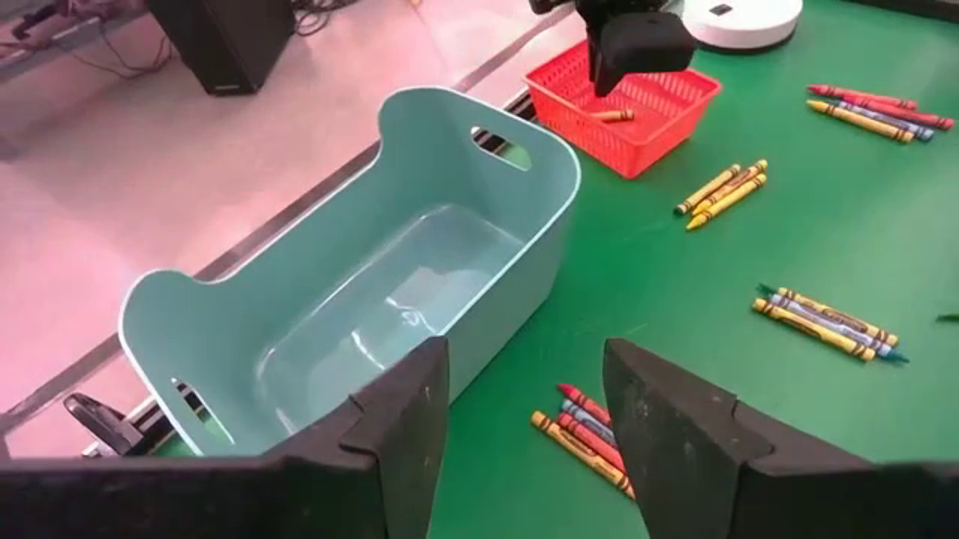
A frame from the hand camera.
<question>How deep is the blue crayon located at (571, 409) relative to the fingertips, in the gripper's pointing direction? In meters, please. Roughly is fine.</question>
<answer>0.19 meters.</answer>
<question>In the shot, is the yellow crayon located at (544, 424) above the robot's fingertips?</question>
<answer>No.</answer>
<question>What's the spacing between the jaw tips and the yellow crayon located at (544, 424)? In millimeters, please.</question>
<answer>239 millimeters.</answer>
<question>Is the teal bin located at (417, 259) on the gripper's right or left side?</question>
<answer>Left.</answer>
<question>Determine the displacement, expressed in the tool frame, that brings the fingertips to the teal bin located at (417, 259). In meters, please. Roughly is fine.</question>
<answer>Left by 0.07 meters, down by 0.08 meters and forward by 0.31 meters.</answer>
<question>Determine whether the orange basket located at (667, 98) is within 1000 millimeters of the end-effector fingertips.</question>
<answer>Yes.</answer>
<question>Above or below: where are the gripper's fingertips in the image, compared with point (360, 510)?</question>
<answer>Above.</answer>
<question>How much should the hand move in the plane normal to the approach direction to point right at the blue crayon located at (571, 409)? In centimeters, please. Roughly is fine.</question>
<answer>Right by 5 centimeters and down by 15 centimeters.</answer>
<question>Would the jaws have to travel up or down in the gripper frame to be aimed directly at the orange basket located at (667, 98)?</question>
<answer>Up.</answer>
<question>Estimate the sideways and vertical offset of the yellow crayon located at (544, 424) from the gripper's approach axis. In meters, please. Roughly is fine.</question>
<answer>Right by 0.03 meters and down by 0.15 meters.</answer>
